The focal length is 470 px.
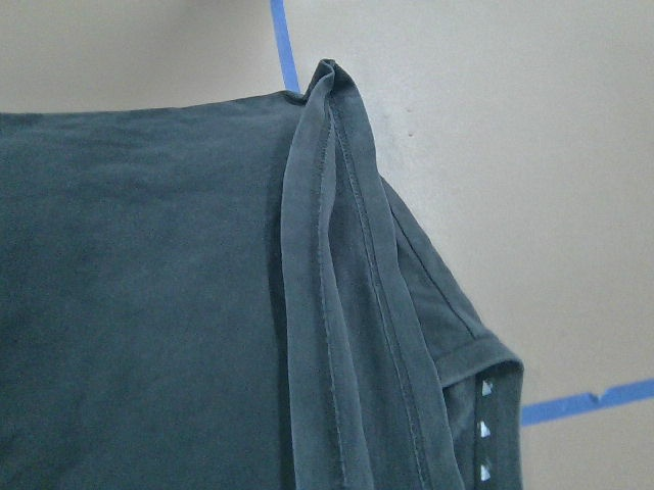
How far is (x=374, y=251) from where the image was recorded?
275 millimetres

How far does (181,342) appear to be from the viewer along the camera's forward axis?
0.250 meters

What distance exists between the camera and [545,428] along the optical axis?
0.827 ft

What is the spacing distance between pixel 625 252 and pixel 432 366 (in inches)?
6.16

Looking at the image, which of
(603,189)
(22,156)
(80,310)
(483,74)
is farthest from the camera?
(483,74)

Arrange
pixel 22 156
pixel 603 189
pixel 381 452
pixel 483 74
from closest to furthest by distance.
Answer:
1. pixel 381 452
2. pixel 22 156
3. pixel 603 189
4. pixel 483 74

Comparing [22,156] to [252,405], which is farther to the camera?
[22,156]

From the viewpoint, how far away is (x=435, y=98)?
1.115 feet

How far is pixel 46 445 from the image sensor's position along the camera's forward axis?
0.733 ft

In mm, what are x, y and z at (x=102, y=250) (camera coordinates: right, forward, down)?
(-127, 265, 4)

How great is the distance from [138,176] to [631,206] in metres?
0.319

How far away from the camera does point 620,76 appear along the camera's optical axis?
36.6cm

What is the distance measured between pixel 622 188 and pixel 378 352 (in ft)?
0.694

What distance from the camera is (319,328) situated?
0.251 meters

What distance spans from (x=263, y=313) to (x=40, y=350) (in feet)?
0.374

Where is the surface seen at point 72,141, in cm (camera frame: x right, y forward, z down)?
(-15.8, 29.1, -6.3)

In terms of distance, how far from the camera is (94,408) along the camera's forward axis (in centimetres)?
23.3

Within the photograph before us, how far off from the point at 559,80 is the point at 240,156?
0.248 metres

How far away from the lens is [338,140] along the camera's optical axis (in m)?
0.304

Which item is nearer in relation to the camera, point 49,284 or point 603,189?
point 49,284

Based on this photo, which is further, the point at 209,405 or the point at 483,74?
the point at 483,74

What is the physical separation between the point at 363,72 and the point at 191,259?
0.606 feet

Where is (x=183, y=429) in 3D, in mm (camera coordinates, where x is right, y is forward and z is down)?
(-71, 233, 92)
